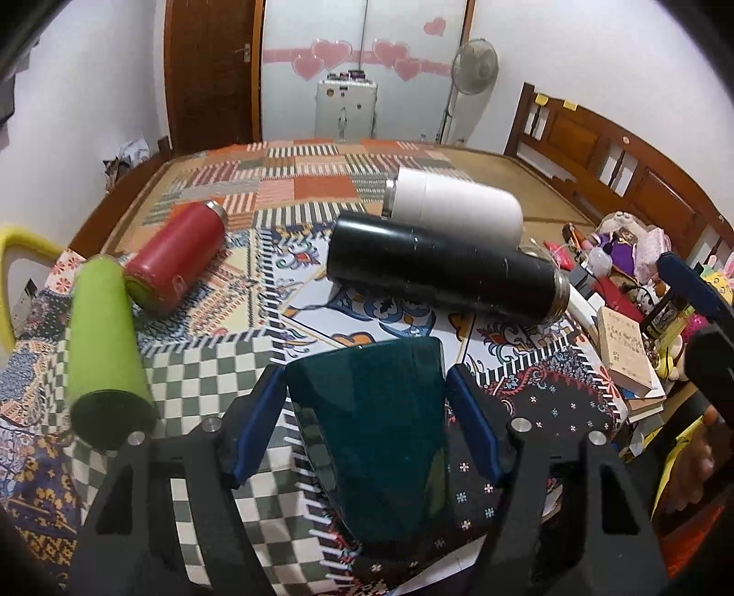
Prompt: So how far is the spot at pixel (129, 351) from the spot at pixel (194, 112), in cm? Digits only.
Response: 274.5

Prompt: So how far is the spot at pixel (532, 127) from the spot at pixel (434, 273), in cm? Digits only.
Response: 164.9

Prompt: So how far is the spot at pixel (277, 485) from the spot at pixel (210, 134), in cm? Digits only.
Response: 282.2

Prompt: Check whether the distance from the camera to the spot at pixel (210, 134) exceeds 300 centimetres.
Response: No

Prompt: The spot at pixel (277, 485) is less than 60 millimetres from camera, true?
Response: No

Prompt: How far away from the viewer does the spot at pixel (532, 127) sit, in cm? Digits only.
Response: 120.7

